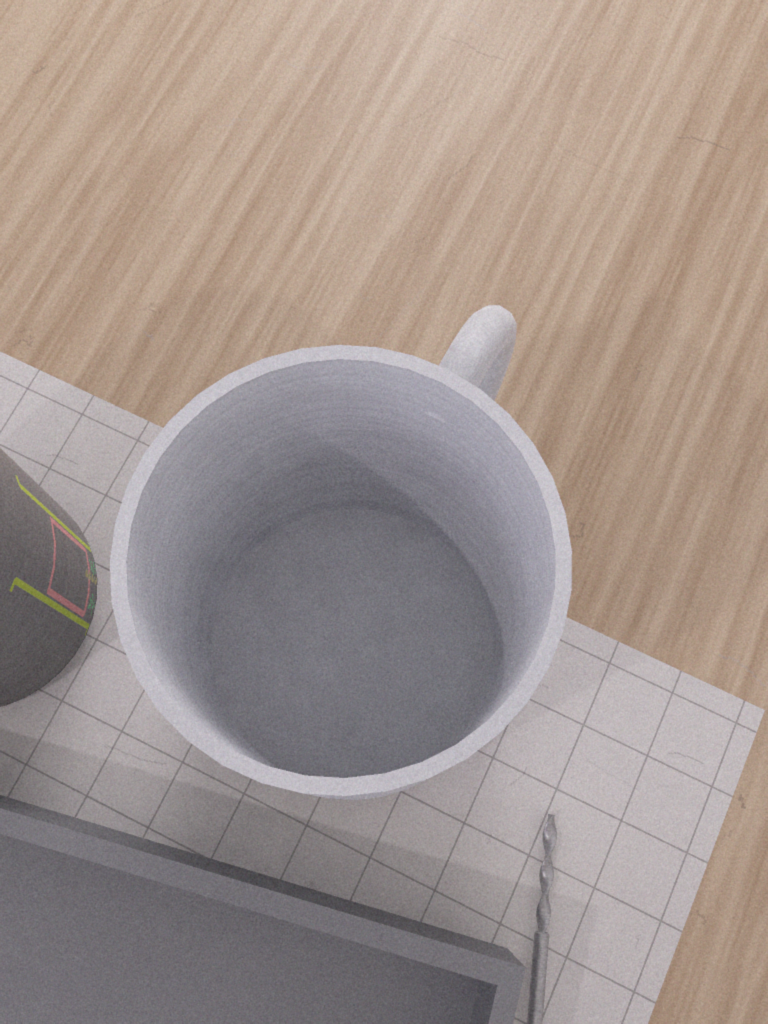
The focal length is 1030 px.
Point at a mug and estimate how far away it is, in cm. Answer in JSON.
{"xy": [344, 565], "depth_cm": 29.8}
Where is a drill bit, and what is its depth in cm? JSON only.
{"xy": [542, 927], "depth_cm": 27.2}
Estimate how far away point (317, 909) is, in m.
0.243
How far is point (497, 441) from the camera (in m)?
0.205
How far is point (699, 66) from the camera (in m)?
0.352
